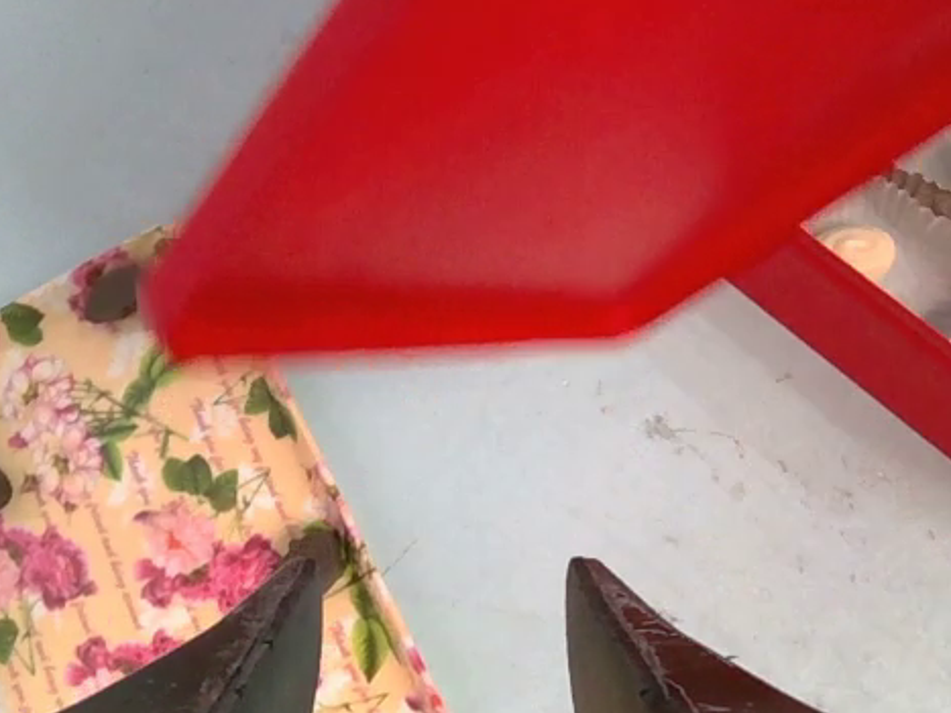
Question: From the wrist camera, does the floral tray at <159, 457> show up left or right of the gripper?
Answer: Left.

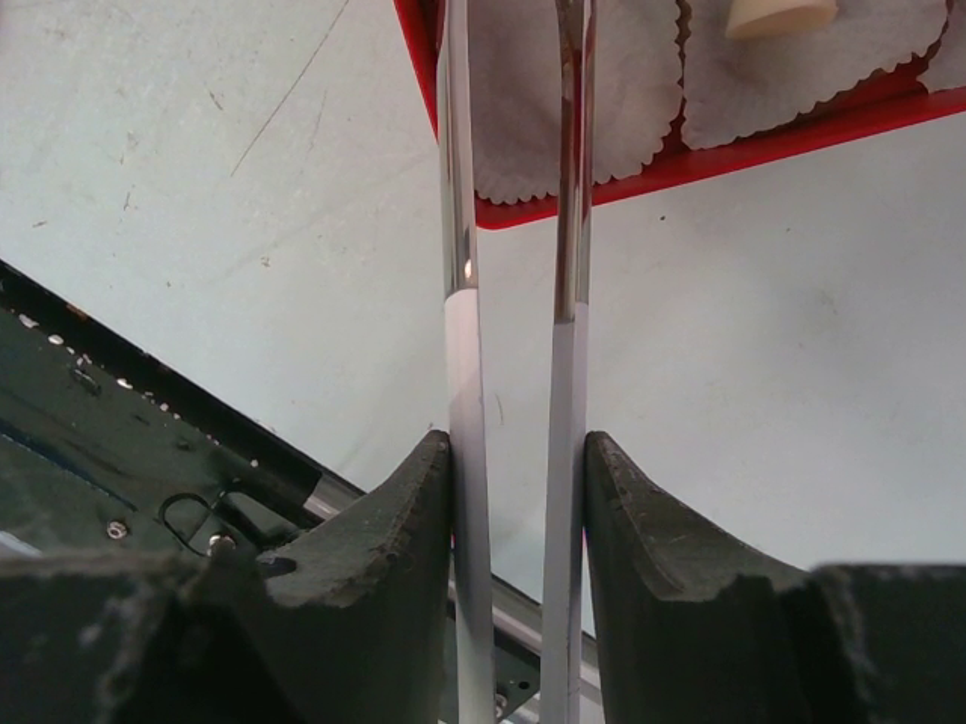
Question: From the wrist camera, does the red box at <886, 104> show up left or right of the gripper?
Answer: Right.

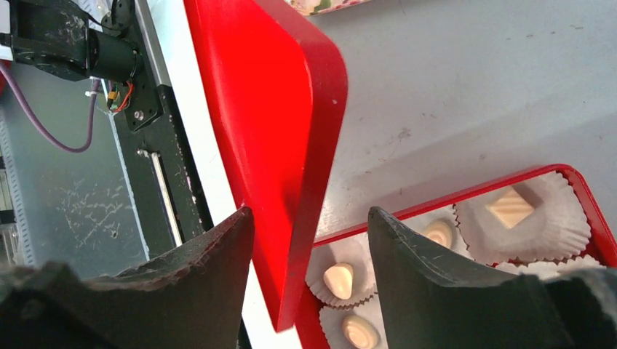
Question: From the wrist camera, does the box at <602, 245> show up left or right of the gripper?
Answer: Right.

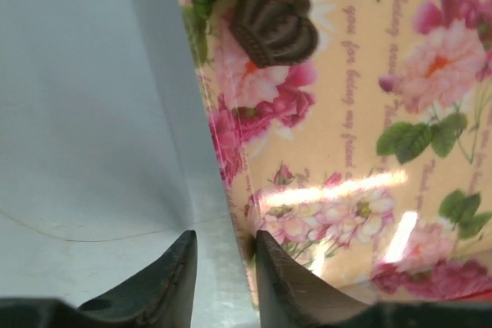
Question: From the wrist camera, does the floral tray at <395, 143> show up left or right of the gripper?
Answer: Right.

